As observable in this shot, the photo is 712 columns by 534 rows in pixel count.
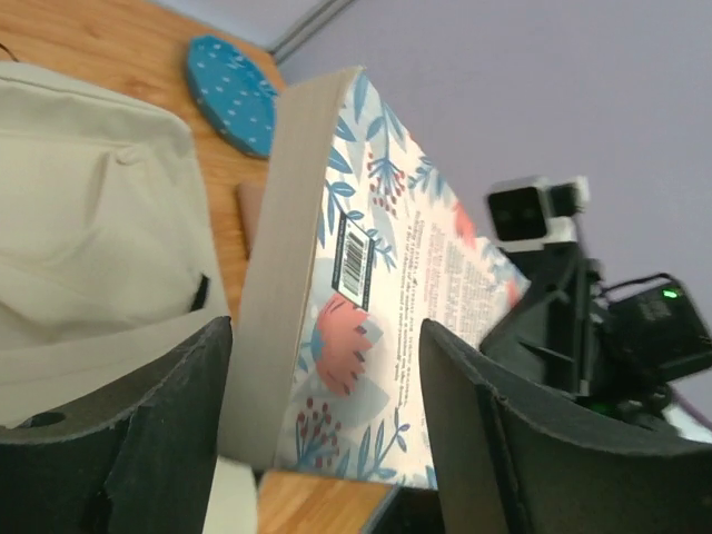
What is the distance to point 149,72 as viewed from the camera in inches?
22.07

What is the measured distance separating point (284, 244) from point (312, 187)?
0.064 ft

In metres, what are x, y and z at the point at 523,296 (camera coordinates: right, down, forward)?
(0.100, 0.018, 0.293)

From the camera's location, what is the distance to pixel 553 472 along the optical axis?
0.205 ft

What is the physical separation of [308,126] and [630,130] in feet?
2.25

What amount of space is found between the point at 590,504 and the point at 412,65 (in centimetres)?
84.8

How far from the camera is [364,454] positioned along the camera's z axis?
15.3 centimetres

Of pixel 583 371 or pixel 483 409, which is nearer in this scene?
pixel 483 409

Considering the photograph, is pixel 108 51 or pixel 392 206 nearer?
pixel 392 206

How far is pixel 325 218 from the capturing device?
14.5cm

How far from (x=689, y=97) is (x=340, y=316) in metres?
0.72

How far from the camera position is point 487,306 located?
25.9 cm

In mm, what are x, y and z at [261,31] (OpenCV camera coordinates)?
(-166, -414, 837)

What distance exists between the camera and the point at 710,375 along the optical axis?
678mm

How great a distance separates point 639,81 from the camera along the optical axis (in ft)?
2.24

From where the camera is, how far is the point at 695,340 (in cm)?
33.3

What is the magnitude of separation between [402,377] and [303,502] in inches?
14.06

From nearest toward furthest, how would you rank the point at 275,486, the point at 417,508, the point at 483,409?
the point at 483,409 → the point at 275,486 → the point at 417,508

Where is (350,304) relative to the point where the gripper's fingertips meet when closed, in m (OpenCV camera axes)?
(0.008, -0.007, 0.004)

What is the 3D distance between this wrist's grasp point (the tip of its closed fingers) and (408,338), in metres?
0.05

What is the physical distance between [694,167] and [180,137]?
0.66 meters

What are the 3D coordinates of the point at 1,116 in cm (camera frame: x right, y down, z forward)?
(-22.7, -9.7, 29.4)

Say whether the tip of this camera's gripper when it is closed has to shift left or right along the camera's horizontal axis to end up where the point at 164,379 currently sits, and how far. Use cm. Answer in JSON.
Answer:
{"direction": "left", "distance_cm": 2.8}

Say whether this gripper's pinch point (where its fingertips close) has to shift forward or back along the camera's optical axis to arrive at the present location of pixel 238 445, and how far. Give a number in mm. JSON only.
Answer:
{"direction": "back", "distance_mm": 23}

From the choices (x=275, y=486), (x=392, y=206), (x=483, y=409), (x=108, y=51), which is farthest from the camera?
(x=108, y=51)

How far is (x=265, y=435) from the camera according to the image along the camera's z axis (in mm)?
123

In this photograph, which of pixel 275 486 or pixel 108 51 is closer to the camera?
pixel 275 486
